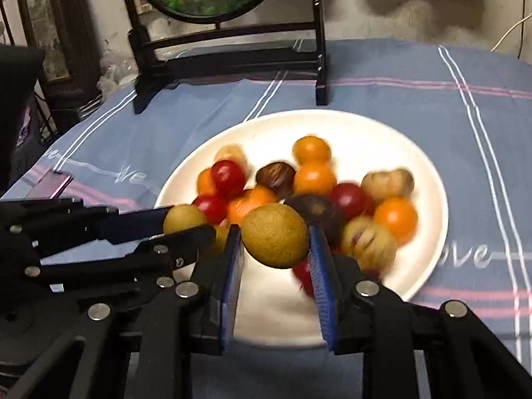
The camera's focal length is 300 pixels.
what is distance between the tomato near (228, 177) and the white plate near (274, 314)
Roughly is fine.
11 centimetres

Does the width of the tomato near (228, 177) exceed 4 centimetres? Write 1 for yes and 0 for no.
0

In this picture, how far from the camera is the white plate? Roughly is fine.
19 centimetres

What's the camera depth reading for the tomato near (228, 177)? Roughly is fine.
22 centimetres

